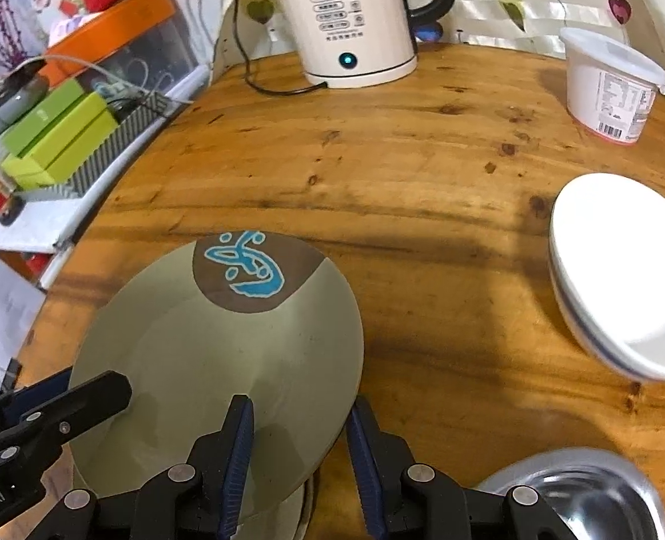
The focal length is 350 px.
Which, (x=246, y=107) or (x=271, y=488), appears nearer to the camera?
(x=271, y=488)

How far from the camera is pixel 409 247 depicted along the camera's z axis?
219mm

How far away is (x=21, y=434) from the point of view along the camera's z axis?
0.252 feet

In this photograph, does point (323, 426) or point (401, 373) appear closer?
point (323, 426)

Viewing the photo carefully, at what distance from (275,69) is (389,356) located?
18.42 inches

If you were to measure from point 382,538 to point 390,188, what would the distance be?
230mm

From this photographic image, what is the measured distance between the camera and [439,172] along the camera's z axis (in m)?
0.255

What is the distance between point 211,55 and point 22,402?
71.0 cm

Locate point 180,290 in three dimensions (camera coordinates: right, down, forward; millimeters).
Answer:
(-79, 9, 171)

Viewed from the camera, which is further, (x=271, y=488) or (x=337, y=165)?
(x=337, y=165)

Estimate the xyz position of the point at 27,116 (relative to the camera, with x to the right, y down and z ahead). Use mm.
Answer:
(-432, -250, 335)

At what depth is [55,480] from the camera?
16.6 cm

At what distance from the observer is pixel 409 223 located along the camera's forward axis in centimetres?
23.1

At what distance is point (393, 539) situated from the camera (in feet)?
0.193

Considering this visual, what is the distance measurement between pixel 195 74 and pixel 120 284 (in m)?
0.525

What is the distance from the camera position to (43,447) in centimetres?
8.2

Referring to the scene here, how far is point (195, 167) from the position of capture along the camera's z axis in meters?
0.341

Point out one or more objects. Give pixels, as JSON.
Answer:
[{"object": "white lidded tub", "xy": [609, 93]}]
